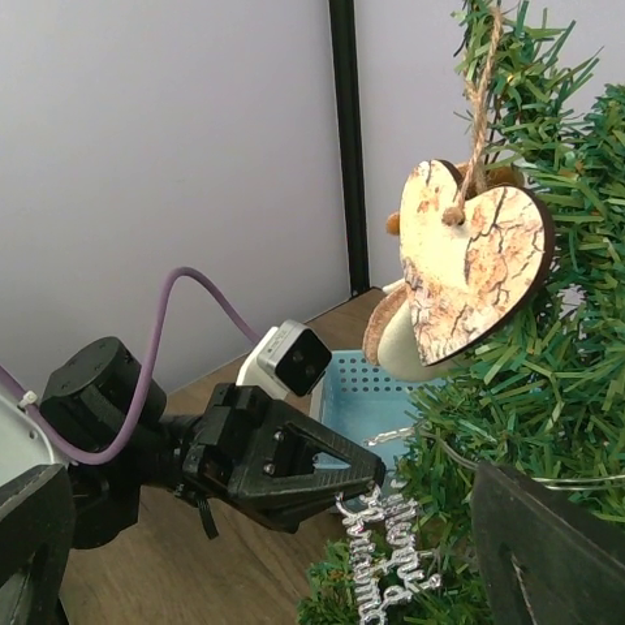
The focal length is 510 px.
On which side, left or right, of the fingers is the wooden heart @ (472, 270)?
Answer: right
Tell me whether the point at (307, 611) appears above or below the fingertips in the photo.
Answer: below
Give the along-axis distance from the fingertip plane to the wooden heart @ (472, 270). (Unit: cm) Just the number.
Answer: 9.5
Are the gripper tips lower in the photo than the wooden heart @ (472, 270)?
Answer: yes
